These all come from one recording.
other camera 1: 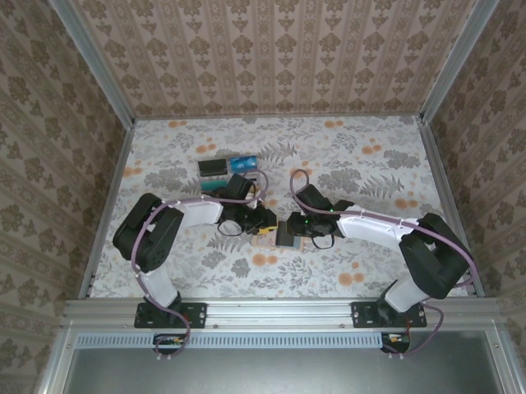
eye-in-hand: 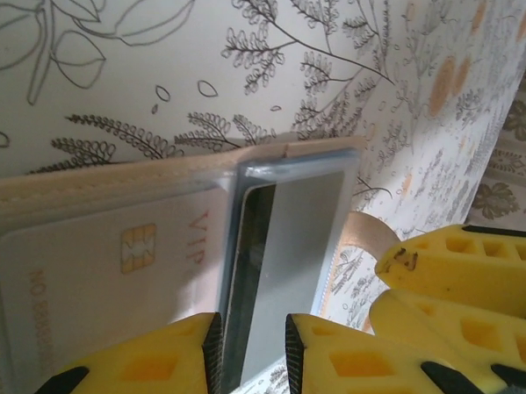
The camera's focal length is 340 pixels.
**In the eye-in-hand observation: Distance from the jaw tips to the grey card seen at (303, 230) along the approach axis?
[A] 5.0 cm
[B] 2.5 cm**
[A]

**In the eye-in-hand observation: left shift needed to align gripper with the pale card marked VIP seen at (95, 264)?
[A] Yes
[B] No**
[A]

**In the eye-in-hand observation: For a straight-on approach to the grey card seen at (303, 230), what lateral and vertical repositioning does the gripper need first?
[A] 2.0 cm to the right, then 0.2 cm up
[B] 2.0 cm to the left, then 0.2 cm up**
[A]

